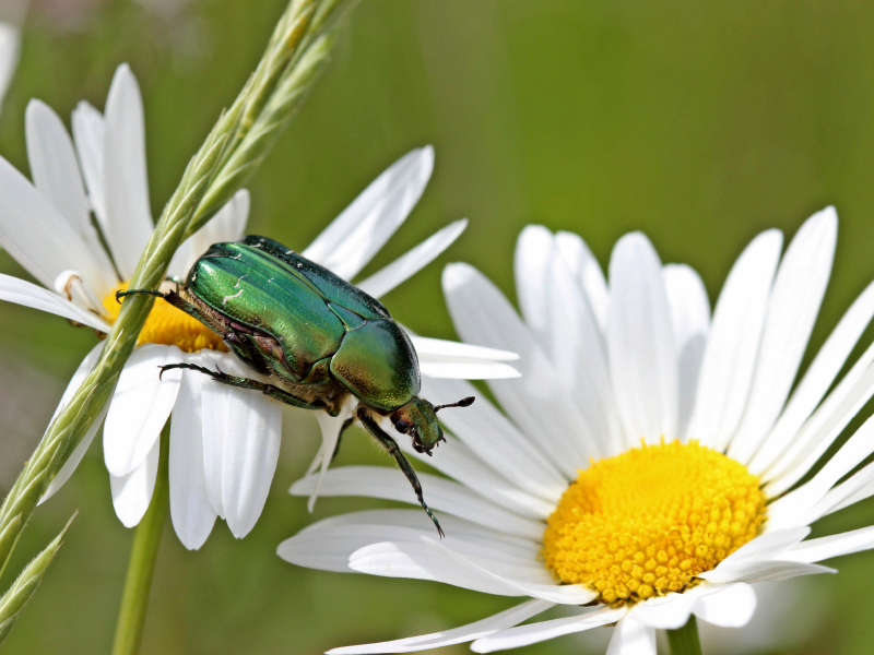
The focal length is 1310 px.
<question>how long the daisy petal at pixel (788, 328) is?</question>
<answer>approximately 0.017 m</answer>
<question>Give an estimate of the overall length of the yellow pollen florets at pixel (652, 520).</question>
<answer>approximately 0.013 m</answer>
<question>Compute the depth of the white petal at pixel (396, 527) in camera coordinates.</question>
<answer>approximately 0.074 m</answer>
